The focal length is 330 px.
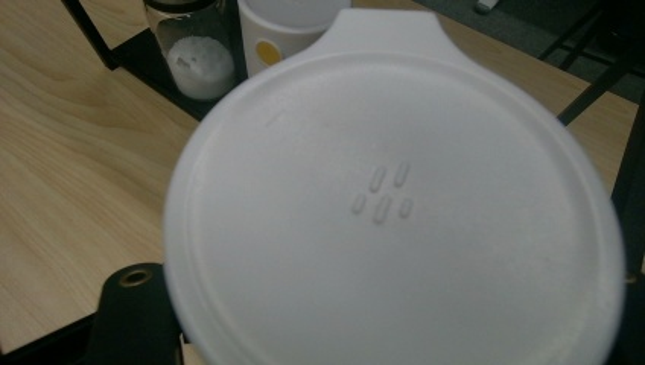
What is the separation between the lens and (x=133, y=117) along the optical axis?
0.329 meters

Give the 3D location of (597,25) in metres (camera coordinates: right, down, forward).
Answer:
(0.879, -0.503, 1.051)

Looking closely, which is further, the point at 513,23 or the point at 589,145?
the point at 513,23

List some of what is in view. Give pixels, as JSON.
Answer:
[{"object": "white container", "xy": [277, 35]}, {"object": "glass jar", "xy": [200, 52]}]

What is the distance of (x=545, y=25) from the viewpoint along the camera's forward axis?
1.696 meters

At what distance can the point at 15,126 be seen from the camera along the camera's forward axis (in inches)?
12.31

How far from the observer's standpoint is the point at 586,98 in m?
0.317

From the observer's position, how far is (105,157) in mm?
304

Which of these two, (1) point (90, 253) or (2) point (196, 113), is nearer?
(1) point (90, 253)

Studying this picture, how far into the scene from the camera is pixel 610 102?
0.375 metres

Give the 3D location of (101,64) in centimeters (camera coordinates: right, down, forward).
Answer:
(-24.3, -13.0, 36.1)

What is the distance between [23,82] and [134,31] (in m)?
0.125

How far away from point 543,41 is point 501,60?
5.274 feet

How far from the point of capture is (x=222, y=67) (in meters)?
0.332

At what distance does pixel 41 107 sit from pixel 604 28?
1.459 meters

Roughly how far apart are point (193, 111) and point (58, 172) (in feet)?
0.424

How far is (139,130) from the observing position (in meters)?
0.322

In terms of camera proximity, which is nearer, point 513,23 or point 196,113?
point 196,113
